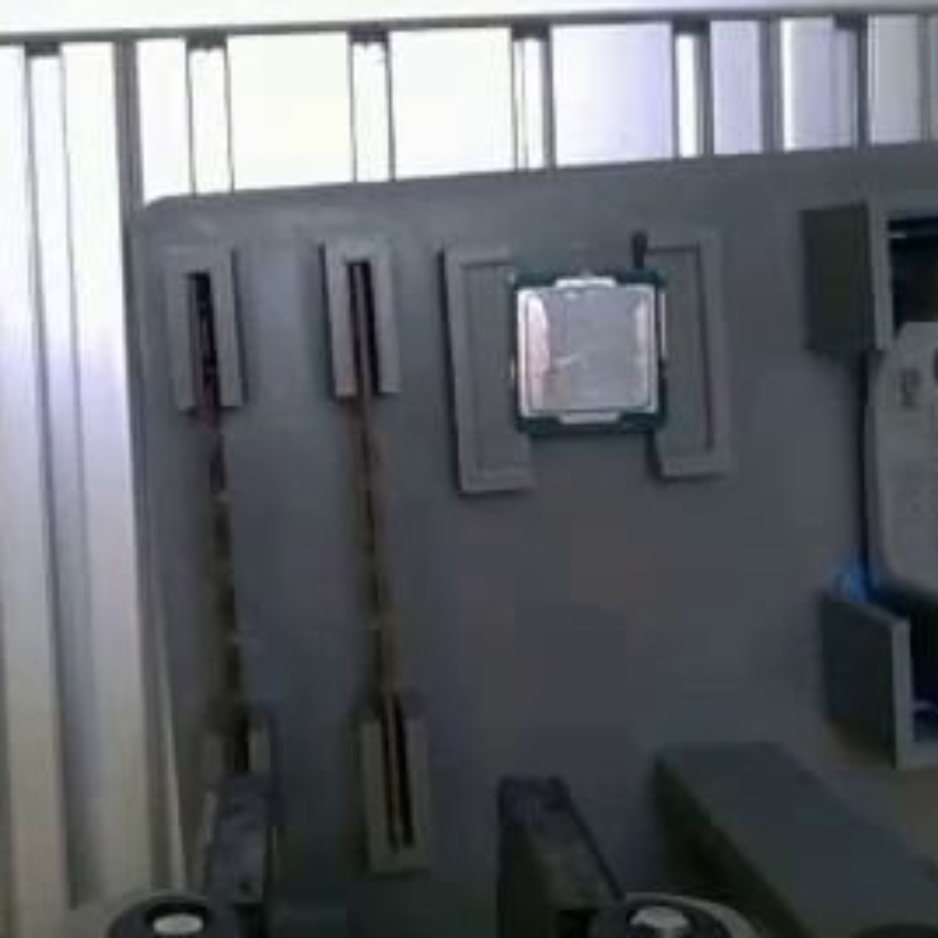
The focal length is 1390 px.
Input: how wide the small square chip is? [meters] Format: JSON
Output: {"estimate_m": 0.034}
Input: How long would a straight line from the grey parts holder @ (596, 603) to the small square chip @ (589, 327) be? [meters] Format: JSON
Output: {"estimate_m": 0.068}
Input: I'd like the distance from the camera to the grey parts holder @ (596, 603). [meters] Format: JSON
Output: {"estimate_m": 0.333}
